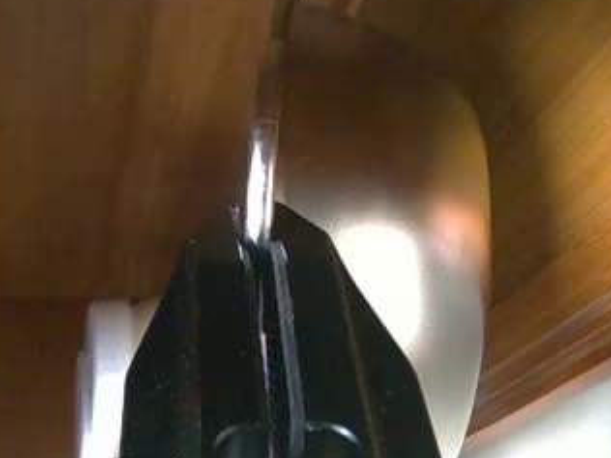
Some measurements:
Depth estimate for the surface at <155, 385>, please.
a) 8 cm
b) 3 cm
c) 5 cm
a) 8 cm
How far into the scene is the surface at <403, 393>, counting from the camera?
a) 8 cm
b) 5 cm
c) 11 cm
a) 8 cm
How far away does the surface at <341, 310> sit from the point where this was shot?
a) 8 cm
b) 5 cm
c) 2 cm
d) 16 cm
a) 8 cm
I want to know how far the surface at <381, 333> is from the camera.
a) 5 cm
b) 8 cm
b) 8 cm
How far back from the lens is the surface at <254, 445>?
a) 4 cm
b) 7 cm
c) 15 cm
b) 7 cm
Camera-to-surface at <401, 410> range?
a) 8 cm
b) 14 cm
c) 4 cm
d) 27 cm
a) 8 cm
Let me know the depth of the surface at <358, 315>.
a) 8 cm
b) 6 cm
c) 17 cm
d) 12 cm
a) 8 cm
